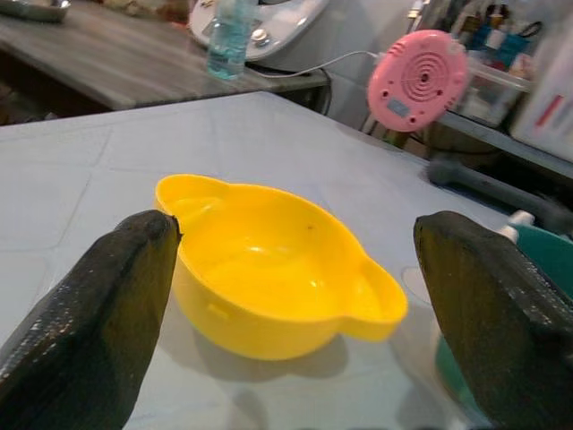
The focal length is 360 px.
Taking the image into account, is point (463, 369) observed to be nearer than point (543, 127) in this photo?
Yes

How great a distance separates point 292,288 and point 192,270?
10.1cm

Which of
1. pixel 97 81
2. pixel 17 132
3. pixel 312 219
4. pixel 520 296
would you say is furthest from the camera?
pixel 97 81

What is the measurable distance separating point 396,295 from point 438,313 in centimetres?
9.9

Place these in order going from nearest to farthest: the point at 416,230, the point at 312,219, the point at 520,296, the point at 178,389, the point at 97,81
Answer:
the point at 520,296 < the point at 416,230 < the point at 178,389 < the point at 312,219 < the point at 97,81

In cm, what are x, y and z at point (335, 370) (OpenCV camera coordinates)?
(2.7, 9.0, 20.3)

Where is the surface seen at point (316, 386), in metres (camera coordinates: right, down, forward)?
(0.015, 0.093, 0.190)

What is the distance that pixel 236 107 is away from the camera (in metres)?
0.55

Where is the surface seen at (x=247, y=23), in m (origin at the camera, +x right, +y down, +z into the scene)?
(-0.069, -0.325, 0.632)

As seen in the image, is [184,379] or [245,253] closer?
[184,379]

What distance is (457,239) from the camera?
8.0cm

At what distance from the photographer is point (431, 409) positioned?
0.657 ft

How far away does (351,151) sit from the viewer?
0.54 meters

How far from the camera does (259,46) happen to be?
74.6cm

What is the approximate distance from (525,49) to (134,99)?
2.079ft

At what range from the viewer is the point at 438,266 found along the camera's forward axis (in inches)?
3.54

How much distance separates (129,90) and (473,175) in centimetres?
47.4

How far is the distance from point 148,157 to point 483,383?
32.9cm

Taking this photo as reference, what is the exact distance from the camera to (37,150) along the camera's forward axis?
11.59 inches

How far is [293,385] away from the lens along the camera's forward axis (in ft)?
0.61

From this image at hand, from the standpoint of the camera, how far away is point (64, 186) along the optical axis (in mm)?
265

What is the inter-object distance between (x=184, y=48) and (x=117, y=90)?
0.37m

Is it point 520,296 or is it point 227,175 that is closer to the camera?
point 520,296
